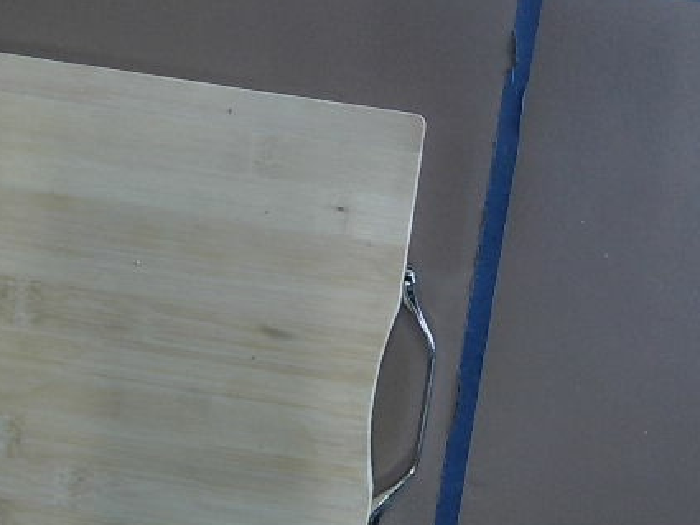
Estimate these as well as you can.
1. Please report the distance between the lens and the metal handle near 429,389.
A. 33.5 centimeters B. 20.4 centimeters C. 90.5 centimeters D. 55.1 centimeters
A. 33.5 centimeters
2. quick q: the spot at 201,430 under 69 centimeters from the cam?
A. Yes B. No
A. Yes
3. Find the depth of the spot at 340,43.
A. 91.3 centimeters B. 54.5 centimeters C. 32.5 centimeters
C. 32.5 centimeters
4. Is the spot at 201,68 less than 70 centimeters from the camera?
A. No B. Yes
B. Yes
